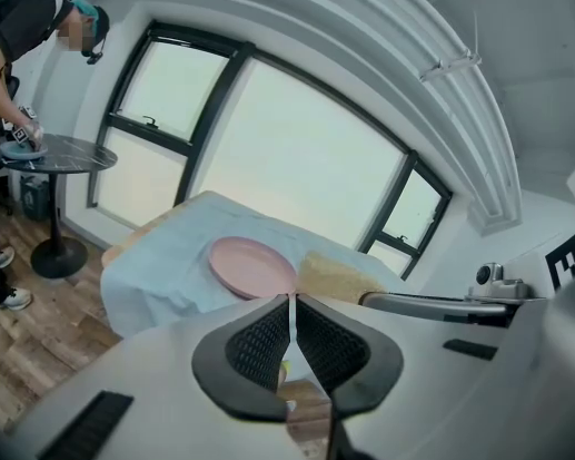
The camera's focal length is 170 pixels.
| distance camera to point [296, 169] (metres) | 1.22 |
| distance camera to point [318, 212] (metres) | 1.38 |
| distance camera to point [278, 227] (metres) | 0.88 |
| distance camera to point [140, 180] (metres) | 1.07 |
| distance camera to point [440, 250] (metres) | 1.45 |
| distance camera to point [412, 197] (metres) | 1.43 |
